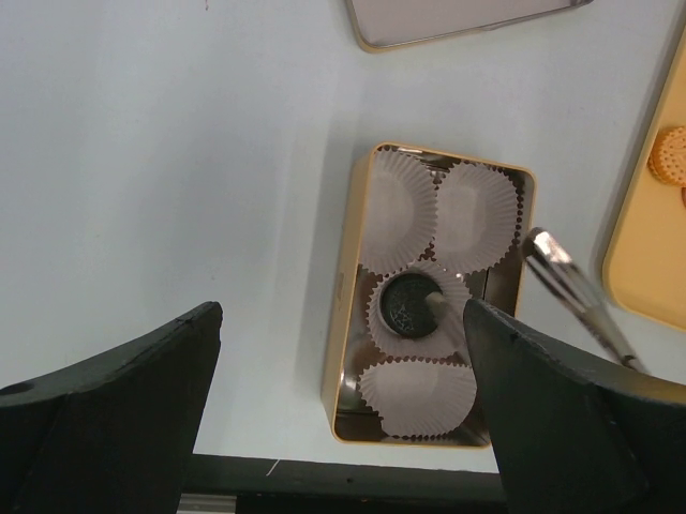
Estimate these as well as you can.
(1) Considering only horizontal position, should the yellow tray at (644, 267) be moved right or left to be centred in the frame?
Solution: left
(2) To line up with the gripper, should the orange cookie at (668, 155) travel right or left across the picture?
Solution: left
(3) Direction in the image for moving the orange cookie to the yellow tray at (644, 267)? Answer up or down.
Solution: down
